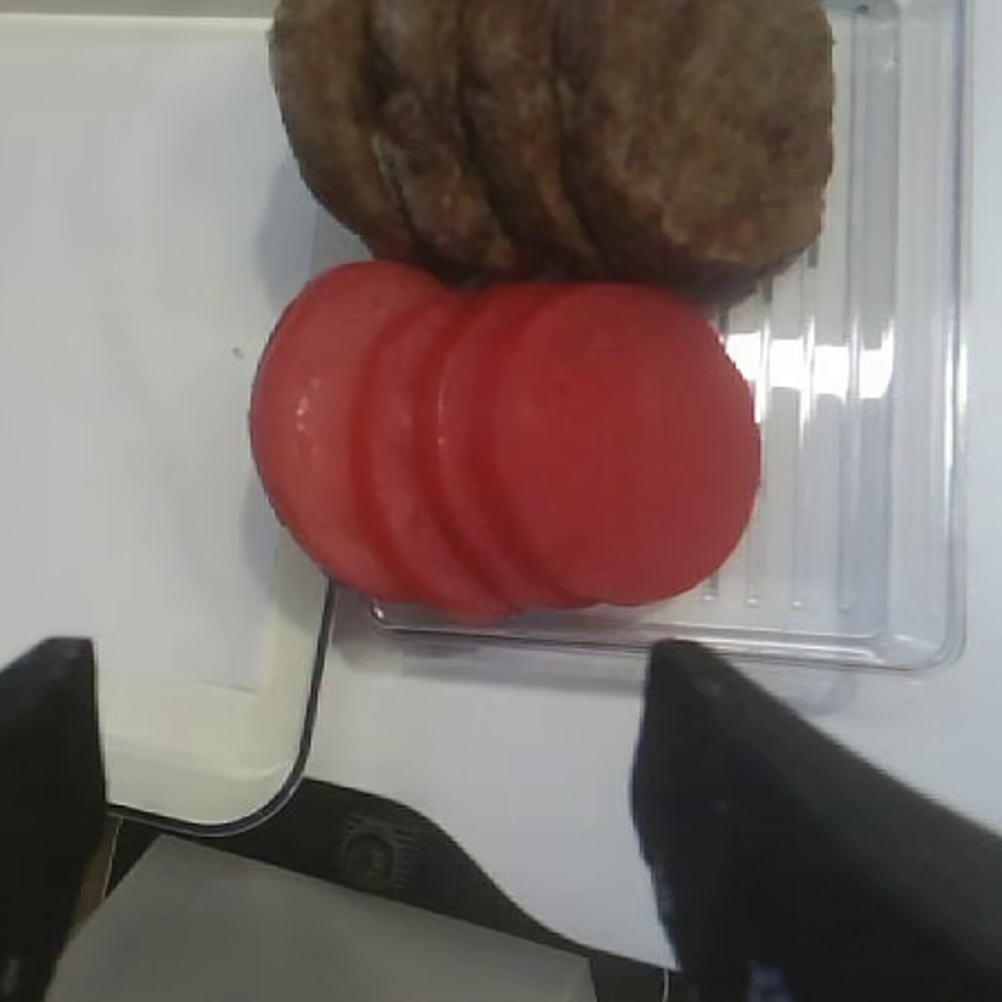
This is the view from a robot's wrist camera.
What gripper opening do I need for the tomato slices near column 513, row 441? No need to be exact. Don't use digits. eight centimetres
